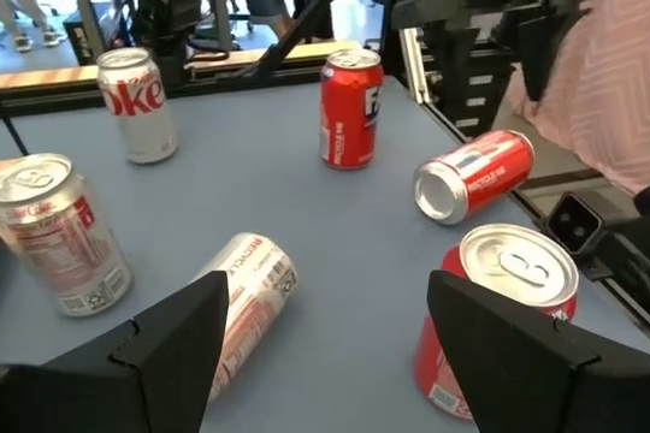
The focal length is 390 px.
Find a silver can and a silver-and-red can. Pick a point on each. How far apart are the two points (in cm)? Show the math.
Silver can: pixel (129, 72), depth ≈ 40.5 cm
Silver-and-red can: pixel (49, 223), depth ≈ 25.1 cm
Gap in the image plane ≈ 15.7 cm
Depth gap = 40.5 − 25.1 = 15.4 cm
Total distance = √(gap in the image plane² + depth gap²) = √(15.7² + 15.4²) = 22.0 cm
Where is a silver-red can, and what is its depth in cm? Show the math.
Location: (474, 173)
Opposite edges: (418, 204), (532, 147)
Span in the image = √((532 − 418)² + (204 − 147)²) = 127 px
Real span ≈ 11.9 cm
Distance from the camera = focal length × real span / span in the image = 390 × 11.9 / 127 = 36.5 cm
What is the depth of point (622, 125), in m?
1.774
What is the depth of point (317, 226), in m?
0.387
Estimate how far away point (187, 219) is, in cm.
39.9
